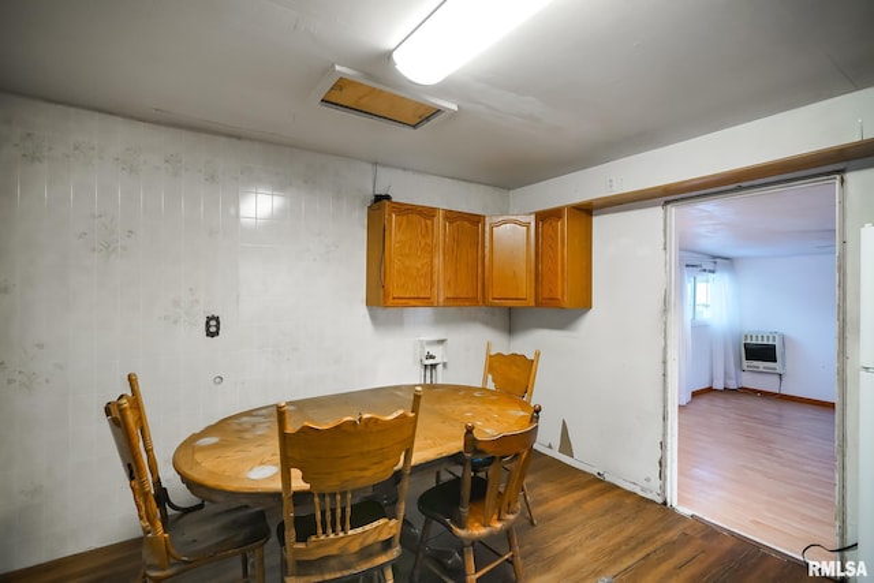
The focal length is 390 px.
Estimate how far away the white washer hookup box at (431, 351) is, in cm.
347.4
